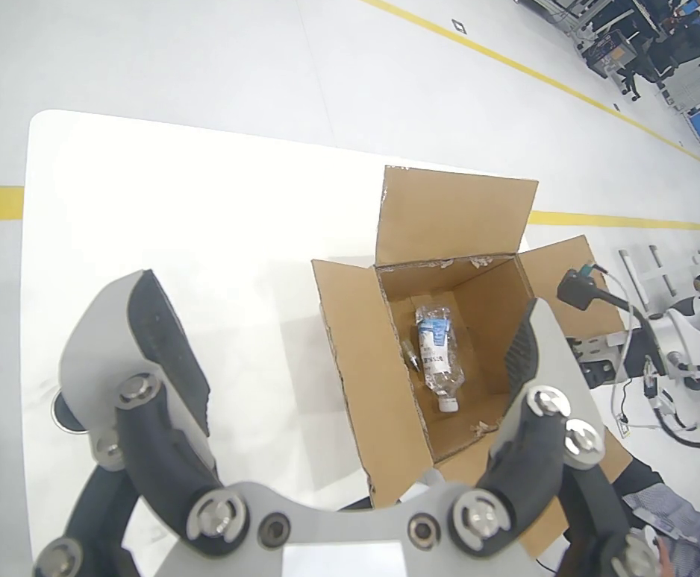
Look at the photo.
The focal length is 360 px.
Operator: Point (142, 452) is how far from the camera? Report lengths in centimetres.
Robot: 7.3 centimetres
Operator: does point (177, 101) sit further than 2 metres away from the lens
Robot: Nope
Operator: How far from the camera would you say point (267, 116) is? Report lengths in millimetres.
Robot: 1460 millimetres
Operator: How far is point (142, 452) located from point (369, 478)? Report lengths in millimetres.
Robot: 259 millimetres
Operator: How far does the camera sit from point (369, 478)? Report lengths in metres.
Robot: 0.293 metres
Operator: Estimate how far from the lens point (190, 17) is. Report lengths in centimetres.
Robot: 142.6 centimetres
